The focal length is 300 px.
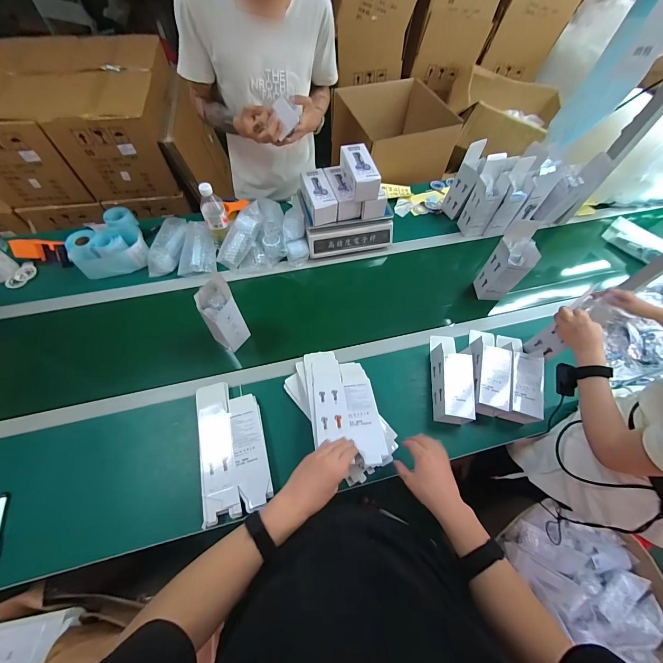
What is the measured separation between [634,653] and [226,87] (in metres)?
1.916

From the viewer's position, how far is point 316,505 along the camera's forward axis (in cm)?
47.7

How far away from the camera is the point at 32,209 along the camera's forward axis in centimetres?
137.5

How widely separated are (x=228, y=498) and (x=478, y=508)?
114.0 cm

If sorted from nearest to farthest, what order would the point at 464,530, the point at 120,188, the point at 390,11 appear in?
the point at 464,530
the point at 120,188
the point at 390,11

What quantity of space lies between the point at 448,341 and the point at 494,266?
9.88 inches

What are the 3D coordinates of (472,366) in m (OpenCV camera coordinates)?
(0.349, 0.086, 0.734)

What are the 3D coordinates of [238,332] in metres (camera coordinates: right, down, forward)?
(-0.242, 0.002, 0.771)

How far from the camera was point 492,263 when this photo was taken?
853 millimetres

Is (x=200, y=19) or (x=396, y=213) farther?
(x=396, y=213)

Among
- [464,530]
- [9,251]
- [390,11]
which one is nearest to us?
[464,530]

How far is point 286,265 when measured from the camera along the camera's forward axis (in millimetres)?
972

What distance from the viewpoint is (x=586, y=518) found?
2.197ft

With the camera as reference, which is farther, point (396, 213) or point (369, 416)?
point (396, 213)

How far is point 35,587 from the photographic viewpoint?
630 millimetres

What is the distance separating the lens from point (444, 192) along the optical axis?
1.167 m

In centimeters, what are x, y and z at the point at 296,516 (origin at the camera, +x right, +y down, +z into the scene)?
(-5.4, 28.5, 45.6)

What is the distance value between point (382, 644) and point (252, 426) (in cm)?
55.3

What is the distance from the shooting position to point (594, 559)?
89.7 centimetres

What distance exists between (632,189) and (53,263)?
1.976 m

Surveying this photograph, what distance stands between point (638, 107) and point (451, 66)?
1.488 meters

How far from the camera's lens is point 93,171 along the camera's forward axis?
4.301 feet

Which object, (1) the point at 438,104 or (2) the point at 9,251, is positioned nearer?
(2) the point at 9,251
